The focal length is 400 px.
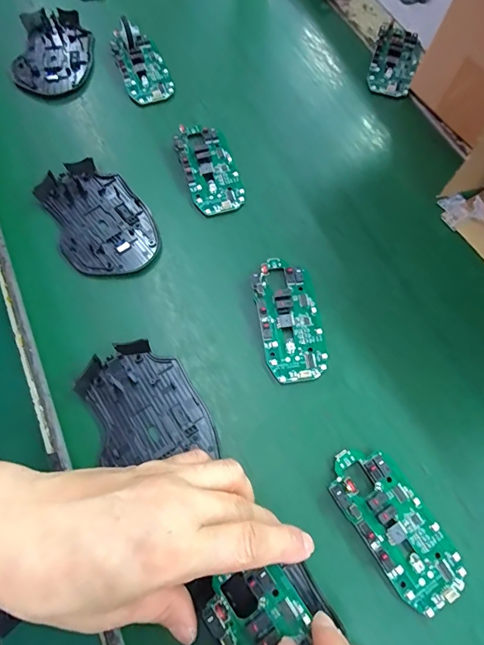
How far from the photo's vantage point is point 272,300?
0.996ft

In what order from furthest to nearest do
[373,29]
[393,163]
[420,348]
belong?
[373,29], [393,163], [420,348]

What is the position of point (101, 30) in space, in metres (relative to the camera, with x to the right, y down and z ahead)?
(-0.141, -0.292, 0.402)

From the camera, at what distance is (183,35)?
40.9 centimetres

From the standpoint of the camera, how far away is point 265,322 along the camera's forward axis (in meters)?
0.299

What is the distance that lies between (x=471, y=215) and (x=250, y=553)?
309 millimetres

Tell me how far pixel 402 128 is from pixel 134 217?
26.5cm

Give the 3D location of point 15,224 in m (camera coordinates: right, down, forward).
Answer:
(-0.184, -0.080, 0.326)

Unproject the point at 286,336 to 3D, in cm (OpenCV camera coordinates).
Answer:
(3.3, 1.0, 29.8)

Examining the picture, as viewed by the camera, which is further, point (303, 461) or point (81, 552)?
point (303, 461)

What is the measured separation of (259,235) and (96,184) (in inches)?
5.80

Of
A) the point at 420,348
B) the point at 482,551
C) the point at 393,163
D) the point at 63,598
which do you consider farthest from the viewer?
the point at 393,163

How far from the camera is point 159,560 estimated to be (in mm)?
169

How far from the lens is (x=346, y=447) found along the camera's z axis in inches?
10.63

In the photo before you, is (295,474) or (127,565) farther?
(295,474)

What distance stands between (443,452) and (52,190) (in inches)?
14.33

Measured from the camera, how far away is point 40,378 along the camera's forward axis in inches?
11.39

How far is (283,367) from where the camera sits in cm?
28.9

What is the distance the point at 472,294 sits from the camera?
0.316m

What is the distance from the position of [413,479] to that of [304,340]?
0.116 m

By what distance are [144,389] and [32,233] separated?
6.34 inches

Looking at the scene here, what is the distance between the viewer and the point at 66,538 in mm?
168
